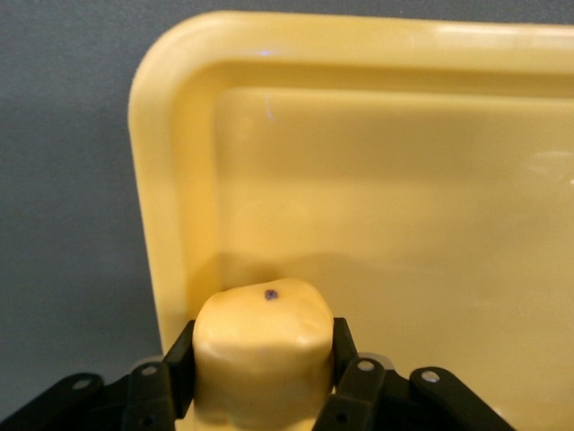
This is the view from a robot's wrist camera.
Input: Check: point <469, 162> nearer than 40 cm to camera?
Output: yes
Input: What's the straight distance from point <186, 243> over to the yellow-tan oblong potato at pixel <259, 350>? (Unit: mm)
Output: 54 mm
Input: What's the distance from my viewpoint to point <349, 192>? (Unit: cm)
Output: 16.2 cm
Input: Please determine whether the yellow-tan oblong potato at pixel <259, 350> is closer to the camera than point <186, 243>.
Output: yes
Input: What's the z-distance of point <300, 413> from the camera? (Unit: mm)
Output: 131 mm
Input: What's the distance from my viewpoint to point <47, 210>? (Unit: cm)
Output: 16.3 cm
